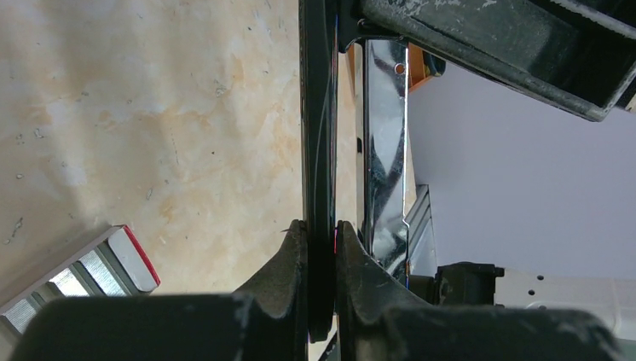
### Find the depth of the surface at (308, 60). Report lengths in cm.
around 10.1 cm

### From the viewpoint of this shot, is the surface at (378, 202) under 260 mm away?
yes

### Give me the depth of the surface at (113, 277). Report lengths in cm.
around 17.6 cm

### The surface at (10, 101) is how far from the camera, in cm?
around 14.8 cm

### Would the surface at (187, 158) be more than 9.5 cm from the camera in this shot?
yes

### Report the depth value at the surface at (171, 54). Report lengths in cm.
around 21.6 cm

